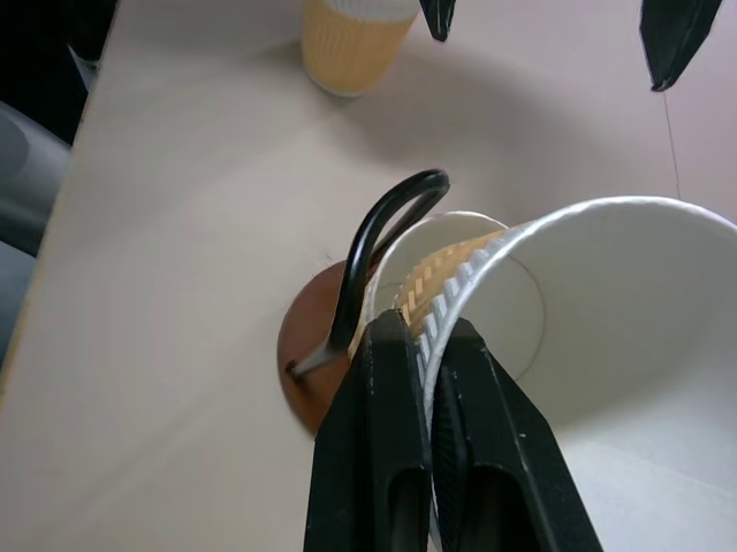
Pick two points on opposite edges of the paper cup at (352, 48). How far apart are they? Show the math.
Actual size: about 5.4 cm
Opposite edges: (302, 48), (397, 48)
Size in pixels = 397 - 302 = 95 px
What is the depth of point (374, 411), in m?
0.06
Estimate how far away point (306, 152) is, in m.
0.27
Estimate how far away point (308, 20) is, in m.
0.24
